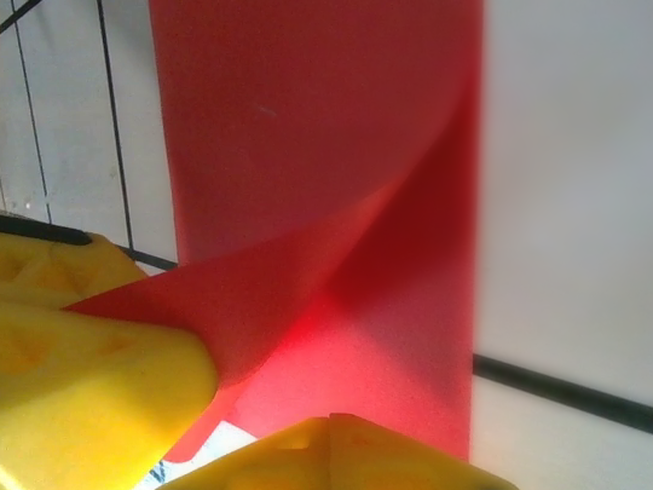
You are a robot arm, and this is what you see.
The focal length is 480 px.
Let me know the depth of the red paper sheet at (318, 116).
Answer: Approximately 9.6 cm
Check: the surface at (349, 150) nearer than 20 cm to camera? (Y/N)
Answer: Y
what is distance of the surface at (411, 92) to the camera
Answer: Approximately 8.0 cm
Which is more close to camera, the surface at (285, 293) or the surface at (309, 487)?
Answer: The surface at (309, 487)
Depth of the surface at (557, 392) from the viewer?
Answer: Approximately 7.2 cm
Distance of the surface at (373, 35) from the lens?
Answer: Approximately 8.4 cm
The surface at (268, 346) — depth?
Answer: Approximately 9.6 cm
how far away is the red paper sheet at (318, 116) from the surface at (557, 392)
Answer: Approximately 6.5 cm
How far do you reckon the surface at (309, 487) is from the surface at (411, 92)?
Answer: Approximately 6.3 cm
